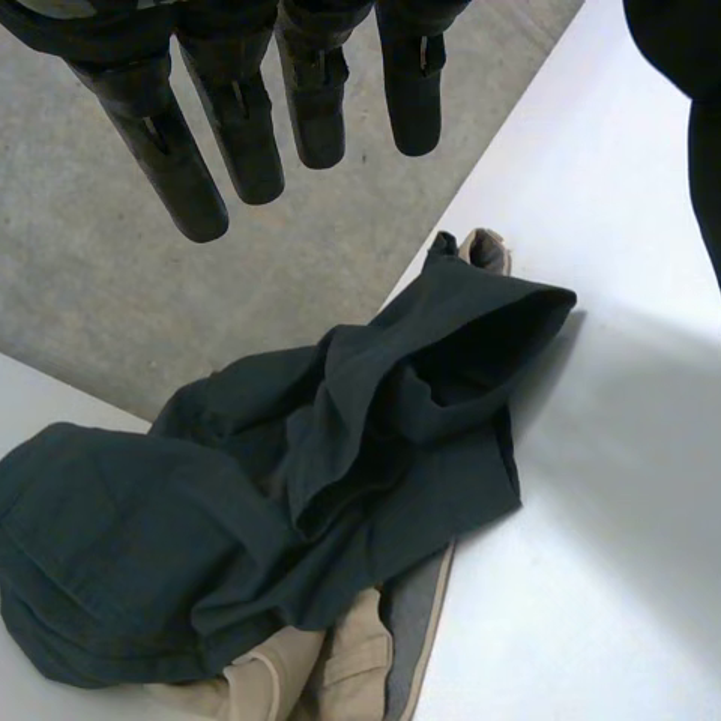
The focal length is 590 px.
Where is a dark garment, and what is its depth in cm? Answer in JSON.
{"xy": [301, 473], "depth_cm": 31.1}
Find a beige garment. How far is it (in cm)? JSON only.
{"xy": [301, 675], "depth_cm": 29.4}
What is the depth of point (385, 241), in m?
0.638
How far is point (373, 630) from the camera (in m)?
0.288
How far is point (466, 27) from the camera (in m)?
0.587
